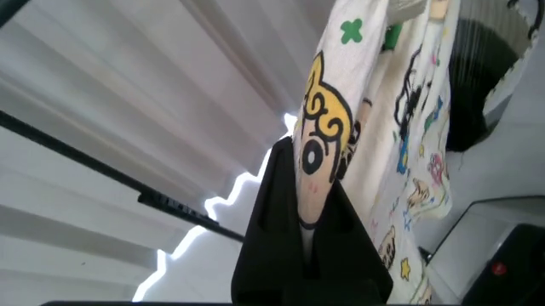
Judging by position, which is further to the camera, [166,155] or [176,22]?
[166,155]

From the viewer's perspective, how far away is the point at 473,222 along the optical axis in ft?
2.350

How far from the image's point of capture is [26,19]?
711 mm

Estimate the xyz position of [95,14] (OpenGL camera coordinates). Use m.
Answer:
(-0.500, 0.409, -0.783)

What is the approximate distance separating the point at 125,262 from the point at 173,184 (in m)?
0.447

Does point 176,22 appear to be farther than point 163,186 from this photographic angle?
No

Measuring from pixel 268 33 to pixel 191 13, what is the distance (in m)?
0.320

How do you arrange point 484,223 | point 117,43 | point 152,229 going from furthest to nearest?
1. point 152,229
2. point 117,43
3. point 484,223

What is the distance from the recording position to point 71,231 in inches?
42.32

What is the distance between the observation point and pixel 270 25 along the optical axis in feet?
3.572

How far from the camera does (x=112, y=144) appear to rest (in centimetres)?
101.3

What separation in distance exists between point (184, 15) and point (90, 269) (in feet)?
3.730

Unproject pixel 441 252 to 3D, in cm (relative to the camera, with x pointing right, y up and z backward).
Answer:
(45.8, -25.5, -72.5)

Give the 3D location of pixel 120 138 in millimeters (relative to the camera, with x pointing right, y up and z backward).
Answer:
(-553, 64, -1018)

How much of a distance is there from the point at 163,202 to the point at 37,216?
26.13 inches

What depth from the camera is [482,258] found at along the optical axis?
67.2 centimetres

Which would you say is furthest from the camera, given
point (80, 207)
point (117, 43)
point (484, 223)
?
point (80, 207)

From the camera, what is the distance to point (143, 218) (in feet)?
4.048

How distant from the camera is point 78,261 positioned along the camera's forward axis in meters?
1.151

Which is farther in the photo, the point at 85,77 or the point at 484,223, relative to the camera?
the point at 85,77

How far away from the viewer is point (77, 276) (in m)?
1.191

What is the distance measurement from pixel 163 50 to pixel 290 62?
1.795 feet

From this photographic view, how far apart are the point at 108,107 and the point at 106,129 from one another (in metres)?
0.087
